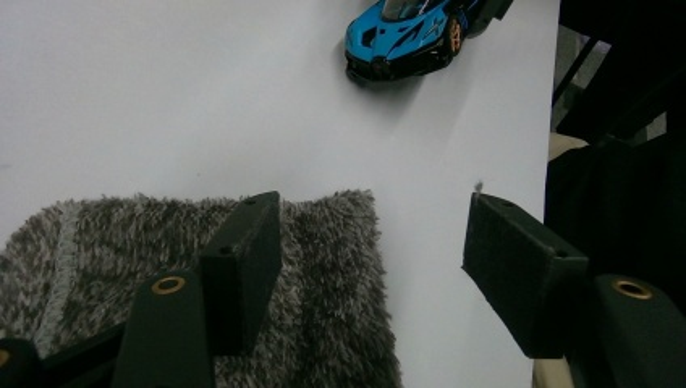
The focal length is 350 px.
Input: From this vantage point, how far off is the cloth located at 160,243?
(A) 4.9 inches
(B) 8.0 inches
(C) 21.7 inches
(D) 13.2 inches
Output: A
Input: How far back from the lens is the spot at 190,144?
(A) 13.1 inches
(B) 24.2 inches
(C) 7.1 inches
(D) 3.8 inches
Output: C
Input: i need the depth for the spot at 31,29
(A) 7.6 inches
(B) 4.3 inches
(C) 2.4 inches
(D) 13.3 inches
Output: A
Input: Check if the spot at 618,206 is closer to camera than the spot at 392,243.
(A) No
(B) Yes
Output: A
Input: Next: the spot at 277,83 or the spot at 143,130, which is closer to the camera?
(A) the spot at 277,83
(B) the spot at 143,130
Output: B
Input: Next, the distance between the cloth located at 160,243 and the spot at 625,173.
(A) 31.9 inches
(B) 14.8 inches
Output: B
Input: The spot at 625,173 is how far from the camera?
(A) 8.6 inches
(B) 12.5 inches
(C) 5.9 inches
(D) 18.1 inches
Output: B
